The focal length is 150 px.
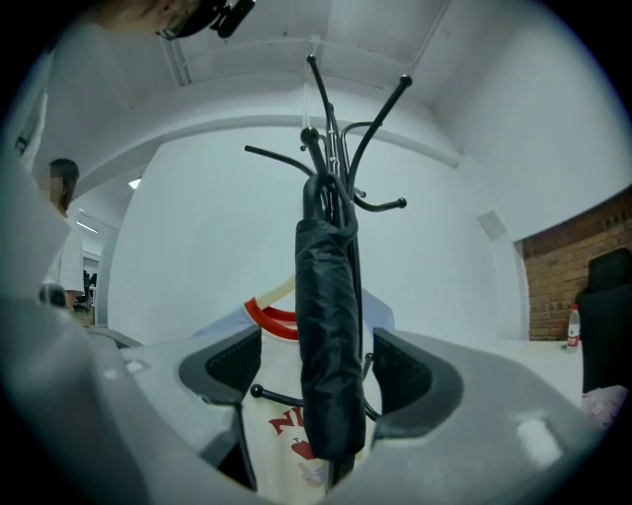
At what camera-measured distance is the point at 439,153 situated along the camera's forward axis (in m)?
0.879

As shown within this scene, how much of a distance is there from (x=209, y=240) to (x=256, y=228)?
196mm

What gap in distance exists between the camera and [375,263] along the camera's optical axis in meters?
0.580

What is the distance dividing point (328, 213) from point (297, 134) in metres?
0.882

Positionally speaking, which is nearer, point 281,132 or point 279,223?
point 279,223

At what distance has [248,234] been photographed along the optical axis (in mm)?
547

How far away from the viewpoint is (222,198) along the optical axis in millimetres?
574

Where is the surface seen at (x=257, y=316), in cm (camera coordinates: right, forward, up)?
(-8.8, 20.1, -9.6)

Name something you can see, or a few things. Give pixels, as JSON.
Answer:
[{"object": "umbrella", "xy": [325, 324]}]

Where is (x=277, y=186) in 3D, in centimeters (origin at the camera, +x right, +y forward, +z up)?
(-17.4, 62.2, 28.6)

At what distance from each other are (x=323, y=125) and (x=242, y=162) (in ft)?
1.855

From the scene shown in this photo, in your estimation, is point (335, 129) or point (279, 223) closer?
point (335, 129)

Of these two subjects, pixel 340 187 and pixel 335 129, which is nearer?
pixel 340 187

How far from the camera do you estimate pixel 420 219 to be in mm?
687

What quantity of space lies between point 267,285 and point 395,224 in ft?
2.023

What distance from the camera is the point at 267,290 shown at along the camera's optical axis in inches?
19.75

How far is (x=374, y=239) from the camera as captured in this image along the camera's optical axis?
24.04 inches

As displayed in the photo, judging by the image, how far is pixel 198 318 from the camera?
1.415ft
